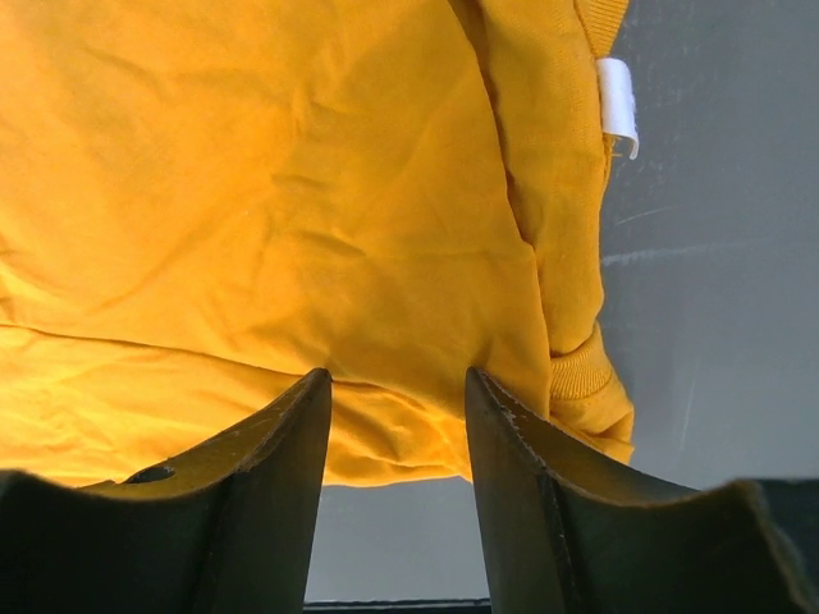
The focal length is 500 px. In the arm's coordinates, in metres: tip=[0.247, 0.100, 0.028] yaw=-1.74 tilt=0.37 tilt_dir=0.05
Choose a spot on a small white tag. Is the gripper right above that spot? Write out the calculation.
Small white tag: pixel (612, 70)
Where the gripper would land: (398, 367)
Gap right in the image ≈ 0.043 m
Gap up in the image ≈ 0.085 m
Image right, in the arm's axes = (cos(yaw), sin(yaw)) = (cos(-1.74), sin(-1.74)) = (-0.168, -0.986)
Image up, in the arm's axes = (-sin(yaw), cos(yaw)) = (0.986, -0.168)
Move = gap right × image right + gap up × image up = 0.043 × (-0.168, -0.986) + 0.085 × (0.986, -0.168) = (0.077, -0.057) m
Target = tip + move = (0.247, 0.100) + (0.077, -0.057) = (0.324, 0.043) m
Distance to move = √(0.077² + (-0.057)²) = 0.096 m
Lined up (within 0.02 m)? 0.096 ≥ 0.02, so no
